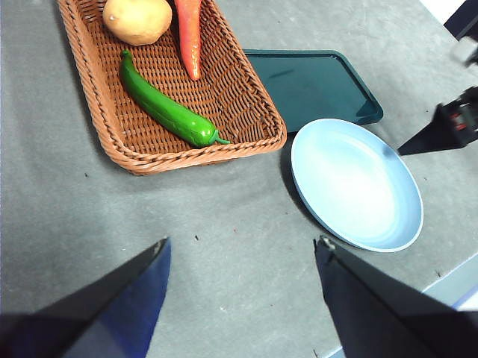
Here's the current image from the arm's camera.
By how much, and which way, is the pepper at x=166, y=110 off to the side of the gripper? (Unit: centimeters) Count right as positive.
-8.4
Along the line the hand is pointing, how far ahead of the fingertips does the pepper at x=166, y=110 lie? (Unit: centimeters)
25.0
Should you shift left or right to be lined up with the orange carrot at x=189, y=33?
left
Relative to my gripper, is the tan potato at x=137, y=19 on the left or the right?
left
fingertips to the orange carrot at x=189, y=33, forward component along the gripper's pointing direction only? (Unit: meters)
0.349
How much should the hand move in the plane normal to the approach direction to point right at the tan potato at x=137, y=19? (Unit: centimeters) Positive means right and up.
-12.1, 10.7
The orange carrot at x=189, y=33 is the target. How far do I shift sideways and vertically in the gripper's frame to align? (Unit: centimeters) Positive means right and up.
-6.9, 9.4
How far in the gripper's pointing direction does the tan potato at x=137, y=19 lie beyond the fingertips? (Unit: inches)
12.2
